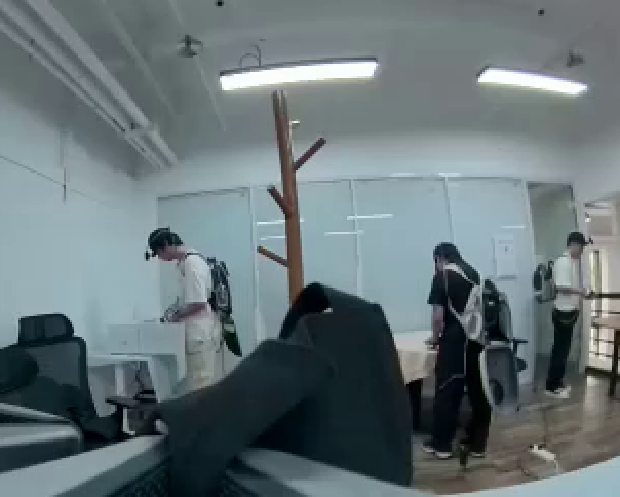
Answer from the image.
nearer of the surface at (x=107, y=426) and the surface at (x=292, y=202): surface at (x=292, y=202)
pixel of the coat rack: (x=288, y=210)
